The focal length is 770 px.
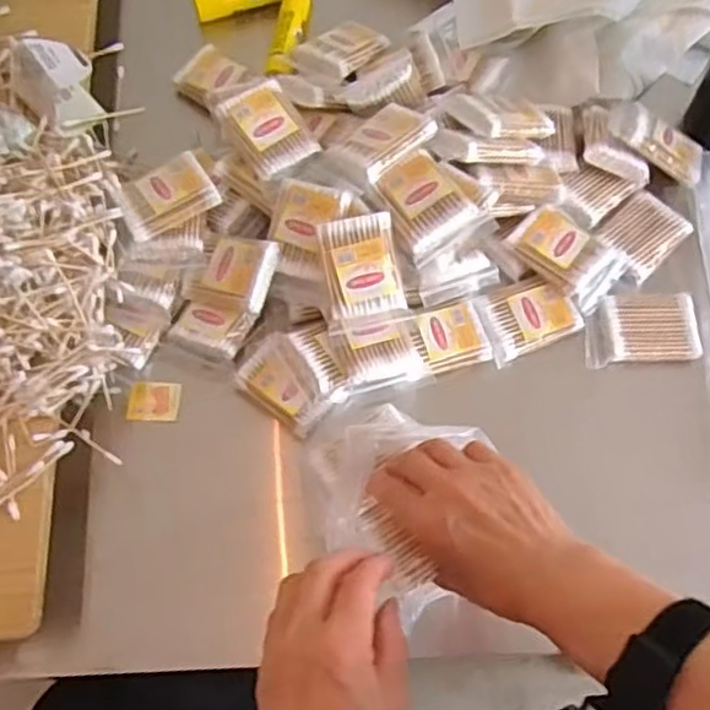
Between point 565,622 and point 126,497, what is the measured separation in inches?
14.48

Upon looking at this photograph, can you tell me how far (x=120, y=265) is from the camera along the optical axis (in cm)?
58.7

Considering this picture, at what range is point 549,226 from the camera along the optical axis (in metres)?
0.617

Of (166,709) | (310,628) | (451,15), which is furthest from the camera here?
(451,15)

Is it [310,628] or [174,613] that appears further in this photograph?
[174,613]

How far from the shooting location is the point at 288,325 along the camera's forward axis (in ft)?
2.003

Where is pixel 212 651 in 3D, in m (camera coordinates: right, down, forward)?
(-0.103, 0.215, 0.549)

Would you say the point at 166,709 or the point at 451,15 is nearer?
the point at 166,709

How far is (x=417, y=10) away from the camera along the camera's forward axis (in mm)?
773

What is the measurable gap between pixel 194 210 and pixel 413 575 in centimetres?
31.6

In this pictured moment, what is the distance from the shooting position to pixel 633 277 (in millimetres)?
623

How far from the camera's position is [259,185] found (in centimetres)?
60.9

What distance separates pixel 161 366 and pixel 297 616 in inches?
11.76

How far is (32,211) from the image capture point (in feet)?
1.801

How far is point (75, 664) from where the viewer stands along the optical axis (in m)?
0.529

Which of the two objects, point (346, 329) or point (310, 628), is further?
point (346, 329)

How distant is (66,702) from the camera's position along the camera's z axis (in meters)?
0.516

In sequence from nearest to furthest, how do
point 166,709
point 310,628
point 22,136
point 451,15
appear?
point 310,628 → point 166,709 → point 22,136 → point 451,15

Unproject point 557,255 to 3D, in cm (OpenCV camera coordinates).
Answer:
(16.0, -7.8, 61.2)

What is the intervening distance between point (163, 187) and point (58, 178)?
7.5 cm

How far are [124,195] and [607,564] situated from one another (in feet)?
1.428

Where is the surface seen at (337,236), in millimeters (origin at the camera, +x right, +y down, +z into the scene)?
(-12, -86, 567)

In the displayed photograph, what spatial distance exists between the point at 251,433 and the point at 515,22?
16.35 inches
